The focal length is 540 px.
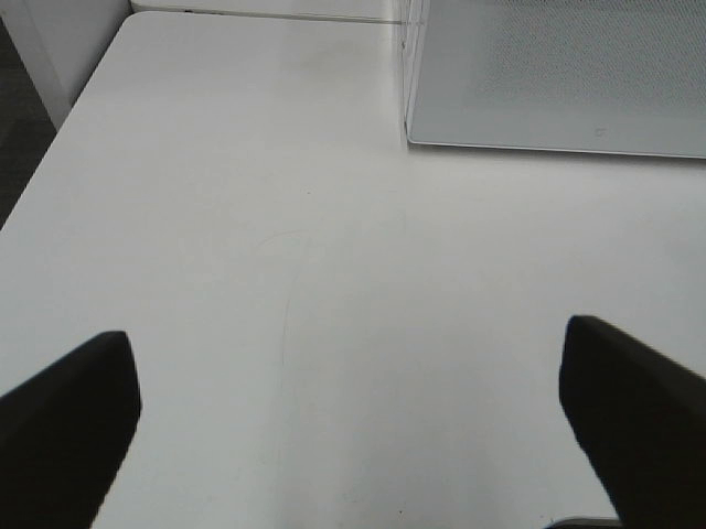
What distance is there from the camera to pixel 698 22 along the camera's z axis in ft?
1.40

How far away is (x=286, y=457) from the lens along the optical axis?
344 mm

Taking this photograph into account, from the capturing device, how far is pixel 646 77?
18.31 inches

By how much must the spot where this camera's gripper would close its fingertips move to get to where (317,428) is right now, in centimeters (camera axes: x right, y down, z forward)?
(-2.2, 9.1, 23.6)

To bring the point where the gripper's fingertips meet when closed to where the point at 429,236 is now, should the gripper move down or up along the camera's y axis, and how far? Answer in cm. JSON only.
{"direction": "up", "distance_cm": 3.5}

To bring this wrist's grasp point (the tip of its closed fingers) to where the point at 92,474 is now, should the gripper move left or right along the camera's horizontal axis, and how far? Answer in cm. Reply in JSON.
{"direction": "left", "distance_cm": 4.8}

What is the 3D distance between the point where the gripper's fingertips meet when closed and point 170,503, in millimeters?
261

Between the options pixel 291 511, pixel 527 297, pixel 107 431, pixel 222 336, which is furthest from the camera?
pixel 527 297

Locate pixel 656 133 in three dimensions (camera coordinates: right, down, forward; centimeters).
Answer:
(28.4, -9.9, 51.0)

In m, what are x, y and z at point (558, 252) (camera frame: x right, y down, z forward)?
(0.175, 0.010, 0.461)

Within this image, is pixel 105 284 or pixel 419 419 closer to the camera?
pixel 419 419

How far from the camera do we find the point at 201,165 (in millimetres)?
520

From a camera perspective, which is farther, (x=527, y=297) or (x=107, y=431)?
(x=527, y=297)

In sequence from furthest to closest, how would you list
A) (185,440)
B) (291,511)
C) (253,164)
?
(253,164)
(185,440)
(291,511)

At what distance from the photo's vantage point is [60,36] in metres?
0.56

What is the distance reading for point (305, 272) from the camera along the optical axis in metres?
0.44

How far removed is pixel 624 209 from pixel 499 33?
0.20m

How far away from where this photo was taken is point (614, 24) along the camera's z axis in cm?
43.0

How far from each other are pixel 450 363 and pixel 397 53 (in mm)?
413

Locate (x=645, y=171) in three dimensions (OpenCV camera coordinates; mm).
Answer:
(284, -67, 530)

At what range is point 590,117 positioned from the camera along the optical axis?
0.50 m

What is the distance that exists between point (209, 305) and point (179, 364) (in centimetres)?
5.1

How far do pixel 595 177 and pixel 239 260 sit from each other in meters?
0.34

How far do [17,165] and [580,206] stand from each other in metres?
1.47

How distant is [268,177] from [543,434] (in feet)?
1.03

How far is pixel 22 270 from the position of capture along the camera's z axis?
43.3cm
